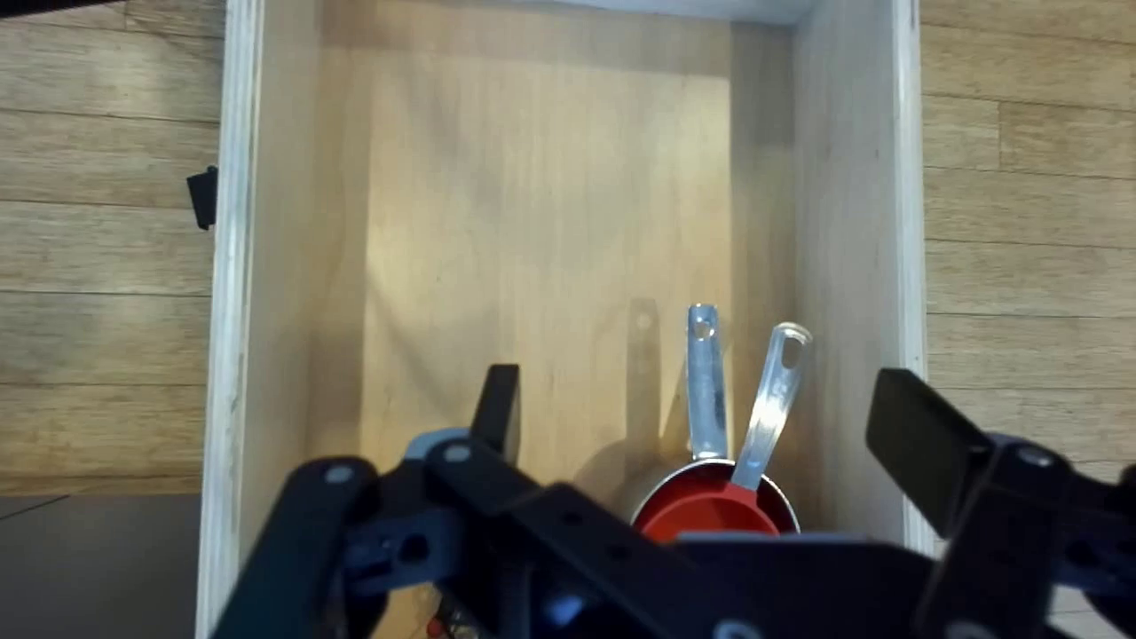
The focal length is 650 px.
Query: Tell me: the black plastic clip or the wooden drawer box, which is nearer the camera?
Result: The wooden drawer box
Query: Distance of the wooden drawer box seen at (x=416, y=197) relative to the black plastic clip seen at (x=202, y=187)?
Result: 77.0 cm
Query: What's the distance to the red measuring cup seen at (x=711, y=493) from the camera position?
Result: 28.2 cm
